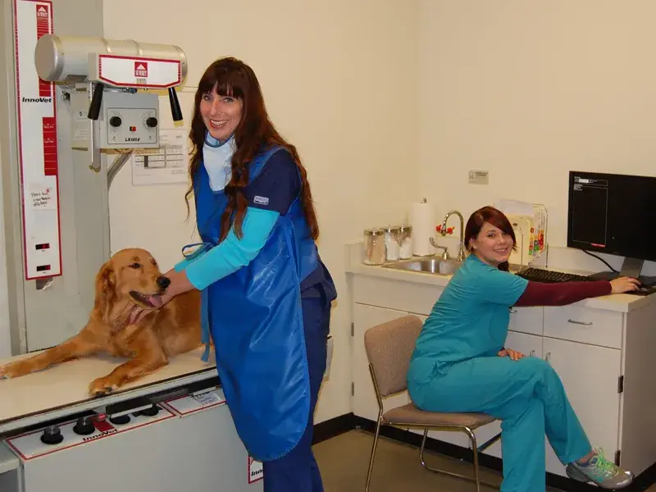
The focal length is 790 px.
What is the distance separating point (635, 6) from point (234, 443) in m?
2.40

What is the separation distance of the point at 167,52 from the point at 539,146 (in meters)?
1.99

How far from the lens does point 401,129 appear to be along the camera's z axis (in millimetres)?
3961

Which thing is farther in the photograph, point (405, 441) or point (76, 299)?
point (405, 441)

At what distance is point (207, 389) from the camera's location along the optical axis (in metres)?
2.44

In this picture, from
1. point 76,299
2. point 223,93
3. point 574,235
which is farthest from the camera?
point 574,235

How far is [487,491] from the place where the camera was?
10.6 ft

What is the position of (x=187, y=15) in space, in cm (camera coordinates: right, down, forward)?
(-53, -87, 297)

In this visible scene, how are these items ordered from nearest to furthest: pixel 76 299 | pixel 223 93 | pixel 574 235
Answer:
1. pixel 223 93
2. pixel 76 299
3. pixel 574 235

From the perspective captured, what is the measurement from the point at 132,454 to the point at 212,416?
27 centimetres

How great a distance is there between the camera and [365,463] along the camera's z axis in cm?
350

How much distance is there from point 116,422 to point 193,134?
0.84m

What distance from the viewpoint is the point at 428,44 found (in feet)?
13.1

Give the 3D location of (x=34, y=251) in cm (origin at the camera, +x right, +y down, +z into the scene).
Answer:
(-94, 2, 251)

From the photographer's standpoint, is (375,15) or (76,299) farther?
(375,15)

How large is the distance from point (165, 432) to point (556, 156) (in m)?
2.24

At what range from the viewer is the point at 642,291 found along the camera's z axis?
120 inches

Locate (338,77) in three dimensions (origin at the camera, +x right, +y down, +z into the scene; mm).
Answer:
(47, -772, 3604)

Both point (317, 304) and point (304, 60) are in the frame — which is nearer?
point (317, 304)

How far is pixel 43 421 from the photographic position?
6.43 ft

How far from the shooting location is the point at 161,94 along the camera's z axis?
9.53ft

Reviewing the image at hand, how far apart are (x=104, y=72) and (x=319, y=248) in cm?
161

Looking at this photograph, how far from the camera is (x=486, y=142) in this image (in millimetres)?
3826
